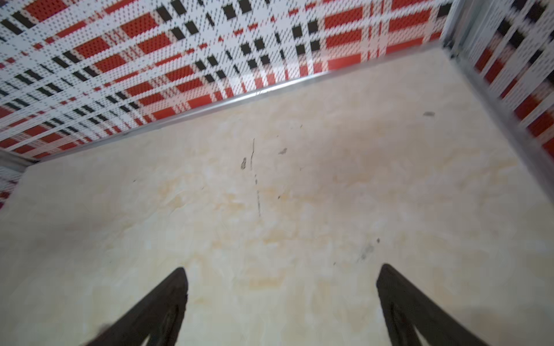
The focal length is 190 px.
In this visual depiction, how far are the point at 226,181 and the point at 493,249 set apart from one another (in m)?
0.364

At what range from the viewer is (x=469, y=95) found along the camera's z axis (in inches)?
11.49

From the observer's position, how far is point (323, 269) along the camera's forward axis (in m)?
0.247

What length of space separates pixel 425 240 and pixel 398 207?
4.4 cm

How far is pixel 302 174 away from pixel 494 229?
0.233m

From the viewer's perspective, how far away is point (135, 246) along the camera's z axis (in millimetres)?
348

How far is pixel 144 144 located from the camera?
0.474 metres

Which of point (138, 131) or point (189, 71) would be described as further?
point (138, 131)

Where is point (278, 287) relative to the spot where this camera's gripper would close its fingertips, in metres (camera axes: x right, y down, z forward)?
(-0.001, 0.095, 0.158)

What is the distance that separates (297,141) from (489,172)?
25.9 centimetres

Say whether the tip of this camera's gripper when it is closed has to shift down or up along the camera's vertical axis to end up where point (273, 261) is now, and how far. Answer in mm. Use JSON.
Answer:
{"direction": "down", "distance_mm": 70}

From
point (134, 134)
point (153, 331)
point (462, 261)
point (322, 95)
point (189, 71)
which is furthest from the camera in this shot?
point (134, 134)

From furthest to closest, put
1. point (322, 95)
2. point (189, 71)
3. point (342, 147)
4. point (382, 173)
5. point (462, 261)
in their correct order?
point (189, 71), point (322, 95), point (342, 147), point (382, 173), point (462, 261)

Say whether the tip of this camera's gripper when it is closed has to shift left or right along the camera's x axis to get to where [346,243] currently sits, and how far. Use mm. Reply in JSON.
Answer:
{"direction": "right", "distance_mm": 86}

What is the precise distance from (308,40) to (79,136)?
0.708 meters

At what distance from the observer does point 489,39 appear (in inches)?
12.69

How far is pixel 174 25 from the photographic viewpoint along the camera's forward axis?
1.181ft

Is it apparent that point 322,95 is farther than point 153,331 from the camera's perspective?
Yes

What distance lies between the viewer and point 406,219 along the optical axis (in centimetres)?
24.5

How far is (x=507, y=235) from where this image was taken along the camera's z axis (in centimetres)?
21.1

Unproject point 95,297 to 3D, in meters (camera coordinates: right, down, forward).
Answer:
(-0.315, 0.203, 0.327)

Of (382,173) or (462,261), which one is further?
(382,173)

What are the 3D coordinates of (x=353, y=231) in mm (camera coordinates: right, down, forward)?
(96, 78, 257)

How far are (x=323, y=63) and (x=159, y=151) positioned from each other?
0.411m

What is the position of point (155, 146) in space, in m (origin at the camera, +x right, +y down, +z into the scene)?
(-0.298, -0.051, 0.458)

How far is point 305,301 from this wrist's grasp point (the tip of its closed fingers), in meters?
0.179

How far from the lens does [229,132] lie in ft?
1.331
